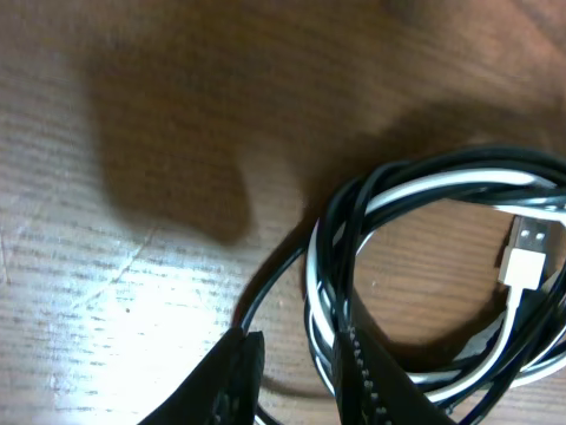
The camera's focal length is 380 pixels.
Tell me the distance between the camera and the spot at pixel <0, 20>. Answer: 3.3 inches.
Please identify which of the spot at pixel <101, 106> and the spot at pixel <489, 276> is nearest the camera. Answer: I'd say the spot at pixel <101, 106>.
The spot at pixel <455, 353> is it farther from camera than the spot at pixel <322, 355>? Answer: yes
